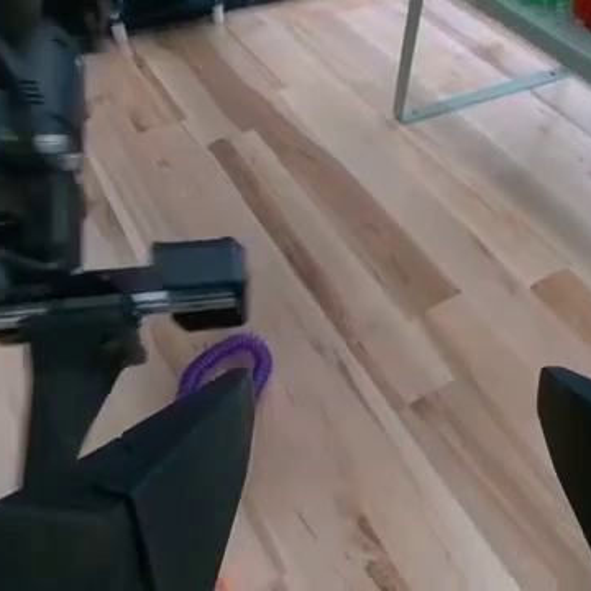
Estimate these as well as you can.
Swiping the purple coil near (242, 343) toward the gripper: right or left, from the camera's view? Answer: right
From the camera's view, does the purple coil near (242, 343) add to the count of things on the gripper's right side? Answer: no
